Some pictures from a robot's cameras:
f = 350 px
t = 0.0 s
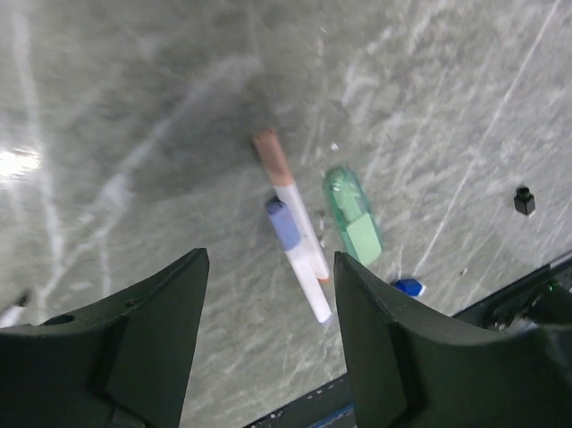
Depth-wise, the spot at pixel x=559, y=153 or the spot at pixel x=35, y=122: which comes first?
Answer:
The spot at pixel x=35, y=122
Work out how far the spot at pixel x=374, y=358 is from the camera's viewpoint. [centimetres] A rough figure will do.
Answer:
About 8cm
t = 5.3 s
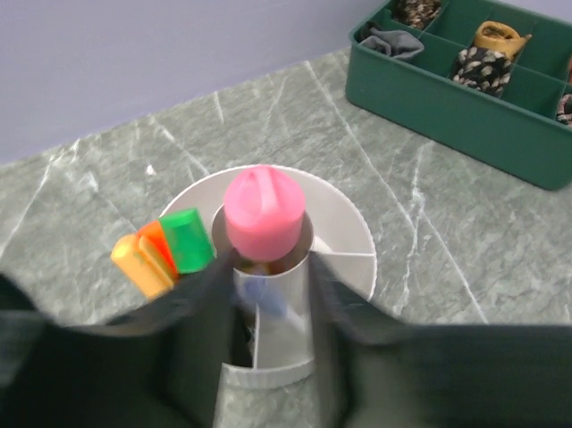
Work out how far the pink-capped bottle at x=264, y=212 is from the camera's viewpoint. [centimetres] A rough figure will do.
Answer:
About 17cm
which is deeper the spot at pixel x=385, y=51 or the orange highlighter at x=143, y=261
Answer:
The spot at pixel x=385, y=51
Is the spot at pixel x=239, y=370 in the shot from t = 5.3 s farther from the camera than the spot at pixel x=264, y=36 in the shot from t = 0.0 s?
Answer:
Yes
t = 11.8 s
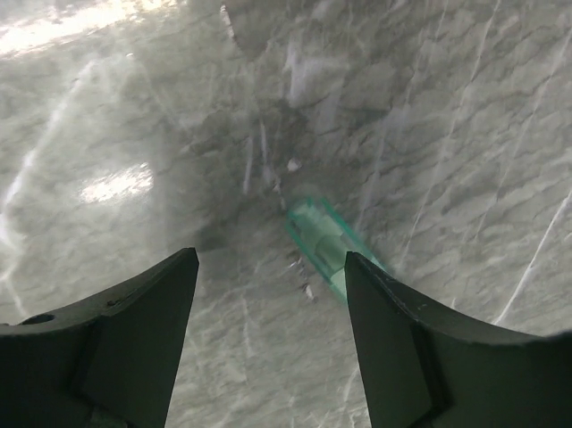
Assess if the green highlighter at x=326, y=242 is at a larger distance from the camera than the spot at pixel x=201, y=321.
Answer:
No
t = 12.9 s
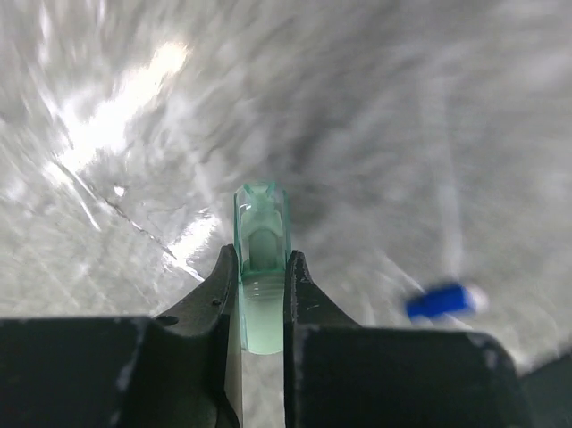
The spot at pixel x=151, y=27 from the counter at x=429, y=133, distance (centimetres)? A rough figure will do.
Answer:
About 12cm
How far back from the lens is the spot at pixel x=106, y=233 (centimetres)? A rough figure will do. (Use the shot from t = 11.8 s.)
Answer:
About 15cm
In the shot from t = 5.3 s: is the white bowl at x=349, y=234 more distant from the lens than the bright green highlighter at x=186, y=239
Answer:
Yes
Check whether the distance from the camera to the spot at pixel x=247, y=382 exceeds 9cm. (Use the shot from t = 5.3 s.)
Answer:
Yes
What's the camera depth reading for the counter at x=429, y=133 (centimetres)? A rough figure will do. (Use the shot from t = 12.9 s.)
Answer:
About 15cm
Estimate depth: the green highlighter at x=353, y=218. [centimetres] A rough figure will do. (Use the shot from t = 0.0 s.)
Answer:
About 23cm
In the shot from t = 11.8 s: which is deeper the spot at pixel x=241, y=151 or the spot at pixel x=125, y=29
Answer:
The spot at pixel x=241, y=151
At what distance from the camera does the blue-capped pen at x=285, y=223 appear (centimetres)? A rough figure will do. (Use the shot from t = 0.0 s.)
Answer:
About 21cm
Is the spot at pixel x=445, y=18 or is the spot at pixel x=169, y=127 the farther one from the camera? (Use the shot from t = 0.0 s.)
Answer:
The spot at pixel x=445, y=18
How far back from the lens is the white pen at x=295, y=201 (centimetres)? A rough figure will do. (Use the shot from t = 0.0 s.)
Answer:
About 20cm
